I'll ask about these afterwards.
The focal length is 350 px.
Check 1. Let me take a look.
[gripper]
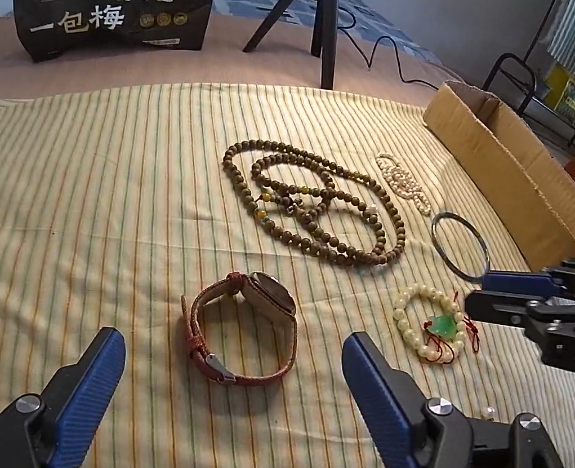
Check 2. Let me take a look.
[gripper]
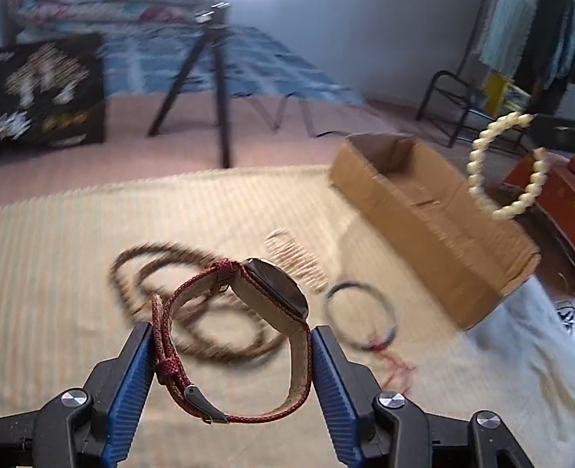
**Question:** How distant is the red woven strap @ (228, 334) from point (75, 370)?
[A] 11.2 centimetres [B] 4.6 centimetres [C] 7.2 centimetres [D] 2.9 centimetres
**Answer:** A

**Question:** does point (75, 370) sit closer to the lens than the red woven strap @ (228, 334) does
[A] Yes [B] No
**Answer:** A

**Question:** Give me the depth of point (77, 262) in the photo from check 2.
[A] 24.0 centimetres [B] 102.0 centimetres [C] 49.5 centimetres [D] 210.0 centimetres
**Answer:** A

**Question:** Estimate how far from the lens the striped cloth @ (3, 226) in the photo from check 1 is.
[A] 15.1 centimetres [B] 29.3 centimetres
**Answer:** A

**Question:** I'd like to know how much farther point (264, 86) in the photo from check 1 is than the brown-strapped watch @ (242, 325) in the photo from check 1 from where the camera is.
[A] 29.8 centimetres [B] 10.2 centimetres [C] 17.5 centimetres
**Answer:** C

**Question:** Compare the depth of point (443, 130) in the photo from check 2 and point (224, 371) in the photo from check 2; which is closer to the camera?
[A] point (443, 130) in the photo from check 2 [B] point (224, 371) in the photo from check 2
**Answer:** B

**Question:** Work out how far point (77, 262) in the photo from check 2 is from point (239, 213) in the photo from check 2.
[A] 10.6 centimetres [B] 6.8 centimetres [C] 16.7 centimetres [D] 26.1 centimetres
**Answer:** C

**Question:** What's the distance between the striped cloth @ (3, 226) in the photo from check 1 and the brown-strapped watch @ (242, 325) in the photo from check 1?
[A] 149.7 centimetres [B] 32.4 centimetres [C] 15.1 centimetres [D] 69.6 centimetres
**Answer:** C

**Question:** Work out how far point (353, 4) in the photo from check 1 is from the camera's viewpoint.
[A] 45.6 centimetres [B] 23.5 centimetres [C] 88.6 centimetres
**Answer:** C

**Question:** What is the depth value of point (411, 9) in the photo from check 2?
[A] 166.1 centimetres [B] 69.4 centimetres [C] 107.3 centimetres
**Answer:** A

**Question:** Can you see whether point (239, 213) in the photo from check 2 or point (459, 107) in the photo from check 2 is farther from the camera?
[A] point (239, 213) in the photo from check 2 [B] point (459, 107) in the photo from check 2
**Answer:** B

